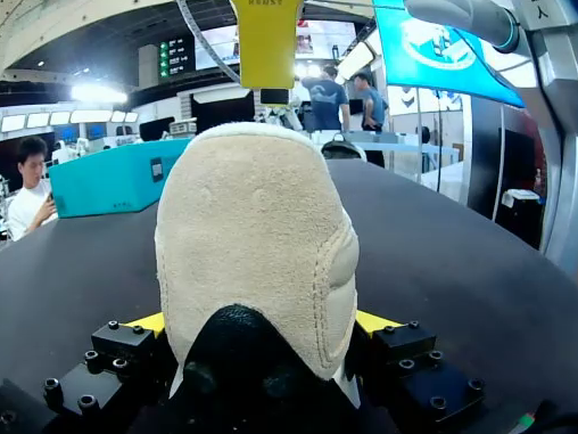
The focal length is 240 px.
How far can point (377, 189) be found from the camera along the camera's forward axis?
0.498 meters

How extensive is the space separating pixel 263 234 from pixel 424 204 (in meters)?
0.420

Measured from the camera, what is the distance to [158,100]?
544.2 centimetres

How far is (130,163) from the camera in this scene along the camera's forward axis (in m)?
0.388

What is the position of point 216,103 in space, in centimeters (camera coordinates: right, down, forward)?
(-178.7, -292.8, 547.2)

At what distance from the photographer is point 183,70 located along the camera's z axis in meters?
5.070

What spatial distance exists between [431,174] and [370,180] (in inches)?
64.00

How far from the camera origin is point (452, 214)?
0.340 m

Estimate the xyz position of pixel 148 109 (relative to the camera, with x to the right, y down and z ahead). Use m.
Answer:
(-3.899, -3.081, 5.487)

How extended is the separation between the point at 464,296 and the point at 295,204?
18.8cm

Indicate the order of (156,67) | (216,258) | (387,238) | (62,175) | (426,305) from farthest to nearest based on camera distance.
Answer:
1. (156,67)
2. (62,175)
3. (387,238)
4. (426,305)
5. (216,258)

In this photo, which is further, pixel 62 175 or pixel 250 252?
pixel 62 175

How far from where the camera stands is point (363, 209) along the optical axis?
1.253 feet

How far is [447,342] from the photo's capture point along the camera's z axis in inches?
4.64

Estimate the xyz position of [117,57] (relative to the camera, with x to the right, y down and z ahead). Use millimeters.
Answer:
(-4337, -4266, 4053)

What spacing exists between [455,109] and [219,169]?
3.614 metres

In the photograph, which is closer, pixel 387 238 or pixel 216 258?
pixel 216 258

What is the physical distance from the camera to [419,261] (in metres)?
0.218

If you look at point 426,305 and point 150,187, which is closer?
point 426,305

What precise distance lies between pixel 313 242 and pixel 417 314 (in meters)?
0.137

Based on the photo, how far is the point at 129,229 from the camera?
0.331m

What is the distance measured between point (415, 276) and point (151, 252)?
0.951 ft

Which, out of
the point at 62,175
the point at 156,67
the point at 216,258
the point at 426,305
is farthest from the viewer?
the point at 156,67
